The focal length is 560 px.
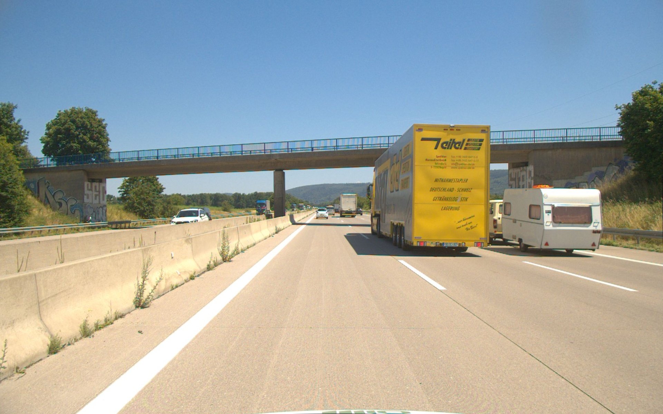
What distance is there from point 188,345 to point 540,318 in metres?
4.78

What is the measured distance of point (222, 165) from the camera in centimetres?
5494

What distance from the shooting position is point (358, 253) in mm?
18701

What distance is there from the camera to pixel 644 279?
12.2 metres

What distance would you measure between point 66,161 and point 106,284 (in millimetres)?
58232

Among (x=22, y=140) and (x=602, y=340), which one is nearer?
(x=602, y=340)

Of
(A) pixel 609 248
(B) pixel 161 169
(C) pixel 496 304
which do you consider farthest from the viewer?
(B) pixel 161 169

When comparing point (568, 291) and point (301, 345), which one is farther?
point (568, 291)

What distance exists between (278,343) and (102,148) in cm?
7264

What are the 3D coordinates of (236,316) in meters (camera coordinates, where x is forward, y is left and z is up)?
(7.76, 1.41, -1.49)

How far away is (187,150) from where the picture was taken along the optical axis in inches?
2153

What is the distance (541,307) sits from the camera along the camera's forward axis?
867 cm

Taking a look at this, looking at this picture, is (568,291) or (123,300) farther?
(568,291)

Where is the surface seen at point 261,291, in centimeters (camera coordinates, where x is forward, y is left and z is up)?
(1018, 137, -153)

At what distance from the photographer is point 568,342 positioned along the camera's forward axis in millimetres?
6442

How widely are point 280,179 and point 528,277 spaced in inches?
1647

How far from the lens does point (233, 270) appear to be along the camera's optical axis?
13522 millimetres

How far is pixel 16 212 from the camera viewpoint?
46556 millimetres

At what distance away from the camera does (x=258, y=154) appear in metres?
51.9

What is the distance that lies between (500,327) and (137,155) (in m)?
54.6

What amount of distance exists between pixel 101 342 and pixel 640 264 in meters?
14.7

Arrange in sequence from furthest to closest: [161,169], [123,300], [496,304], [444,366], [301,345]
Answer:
1. [161,169]
2. [496,304]
3. [123,300]
4. [301,345]
5. [444,366]

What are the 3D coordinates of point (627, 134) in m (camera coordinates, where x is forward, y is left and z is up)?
(36.56, -19.06, 4.34)
